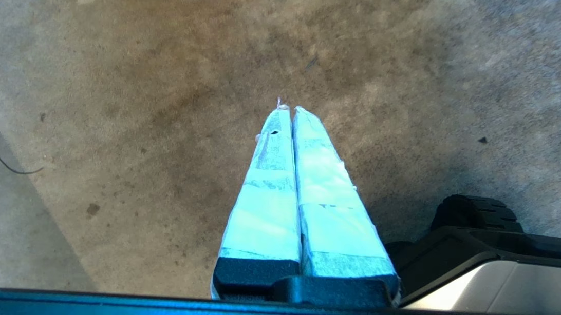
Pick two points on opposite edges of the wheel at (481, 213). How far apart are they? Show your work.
Real size ≈ 11.0 cm
Opposite edges: (436, 212), (513, 214)
Size in the image = sqrt((513 - 436)^2 + (214 - 212)^2) = 77 px
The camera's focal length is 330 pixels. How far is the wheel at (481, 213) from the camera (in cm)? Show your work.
Distance = focal length * real size / size in the image = 330 * 11.0 / 77 = 47.1 cm
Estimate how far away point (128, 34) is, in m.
0.525
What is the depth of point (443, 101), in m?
0.540
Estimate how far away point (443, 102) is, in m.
0.540
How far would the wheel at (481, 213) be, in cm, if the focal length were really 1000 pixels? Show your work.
Distance = focal length * real size / size in the image = 1000 * 11.0 / 77 = 142.9 cm
